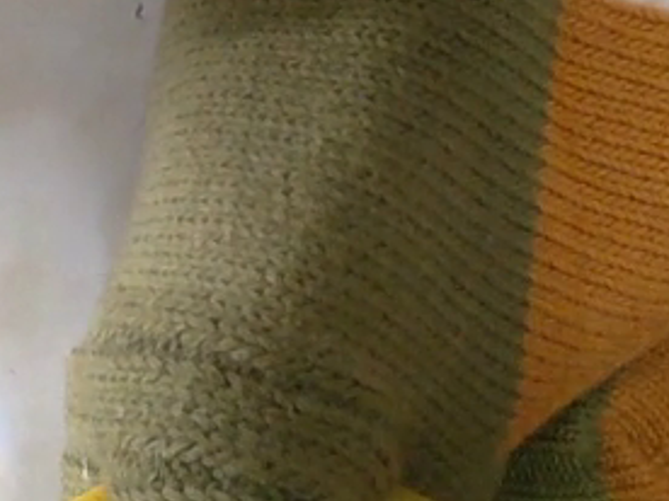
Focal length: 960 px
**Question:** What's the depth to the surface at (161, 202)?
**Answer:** In camera coordinates, the surface at (161, 202) has a depth of 90 mm.

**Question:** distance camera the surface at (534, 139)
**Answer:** The surface at (534, 139) has a depth from the camera of 93 mm.

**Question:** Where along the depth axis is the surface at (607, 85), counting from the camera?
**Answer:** The surface at (607, 85) sits 96 mm from the camera.

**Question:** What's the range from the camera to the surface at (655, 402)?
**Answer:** In camera coordinates, the surface at (655, 402) has a depth of 118 mm.

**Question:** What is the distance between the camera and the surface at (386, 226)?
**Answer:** In this image, the depth of the surface at (386, 226) is roughly 84 mm.

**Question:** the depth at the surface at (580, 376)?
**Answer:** The distance between the lens and the surface at (580, 376) is 100 mm.

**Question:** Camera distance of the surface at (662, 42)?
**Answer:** From the viewpoint of this photo, the surface at (662, 42) is 98 mm away.

